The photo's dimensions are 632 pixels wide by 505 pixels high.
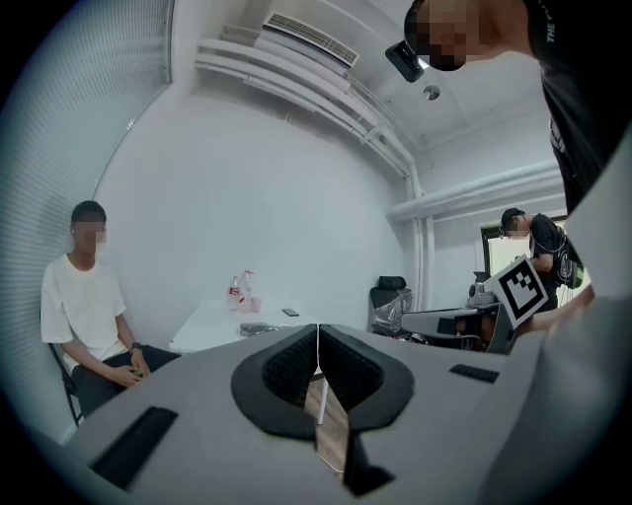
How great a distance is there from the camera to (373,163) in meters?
2.04

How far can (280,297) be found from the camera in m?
1.15

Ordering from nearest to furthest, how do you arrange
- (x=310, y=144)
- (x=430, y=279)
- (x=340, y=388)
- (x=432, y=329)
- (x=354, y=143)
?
1. (x=340, y=388)
2. (x=432, y=329)
3. (x=310, y=144)
4. (x=430, y=279)
5. (x=354, y=143)

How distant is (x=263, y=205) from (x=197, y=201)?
19.43 inches

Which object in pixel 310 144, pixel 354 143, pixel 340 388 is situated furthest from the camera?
pixel 354 143

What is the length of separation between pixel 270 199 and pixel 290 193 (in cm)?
20.5

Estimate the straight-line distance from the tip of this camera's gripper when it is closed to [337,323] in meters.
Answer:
1.50

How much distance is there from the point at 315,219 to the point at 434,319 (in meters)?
1.29

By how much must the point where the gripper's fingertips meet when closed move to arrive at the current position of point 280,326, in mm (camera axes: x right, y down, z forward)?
(-211, 377, 668)

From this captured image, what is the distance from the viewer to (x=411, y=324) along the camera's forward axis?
17.0 cm

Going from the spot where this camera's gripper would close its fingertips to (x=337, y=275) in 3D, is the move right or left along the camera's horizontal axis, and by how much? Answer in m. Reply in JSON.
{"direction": "right", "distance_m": 0.195}

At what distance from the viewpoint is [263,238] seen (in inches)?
43.49

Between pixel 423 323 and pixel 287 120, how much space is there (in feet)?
6.39

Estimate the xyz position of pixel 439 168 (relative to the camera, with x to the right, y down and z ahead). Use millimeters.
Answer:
(1794, -1215, 1639)

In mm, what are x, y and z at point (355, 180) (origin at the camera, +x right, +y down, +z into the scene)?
(481, -901, 1746)

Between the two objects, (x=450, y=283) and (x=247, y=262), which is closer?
(x=247, y=262)

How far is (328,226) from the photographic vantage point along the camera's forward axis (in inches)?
57.14

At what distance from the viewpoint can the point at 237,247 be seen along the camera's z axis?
1.00 metres

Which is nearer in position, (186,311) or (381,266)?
(186,311)

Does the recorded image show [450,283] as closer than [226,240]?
No

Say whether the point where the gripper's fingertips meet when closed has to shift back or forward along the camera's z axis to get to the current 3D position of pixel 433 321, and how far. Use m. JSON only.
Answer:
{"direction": "forward", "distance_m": 0.039}

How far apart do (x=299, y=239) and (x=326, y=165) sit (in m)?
0.92

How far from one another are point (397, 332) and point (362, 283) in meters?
0.67

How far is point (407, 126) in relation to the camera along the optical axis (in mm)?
1687

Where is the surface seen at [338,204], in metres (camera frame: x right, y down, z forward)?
(0.228, -0.500, 1.547)

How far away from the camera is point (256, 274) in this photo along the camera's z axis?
1055 millimetres

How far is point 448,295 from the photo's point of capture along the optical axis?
4.943 feet
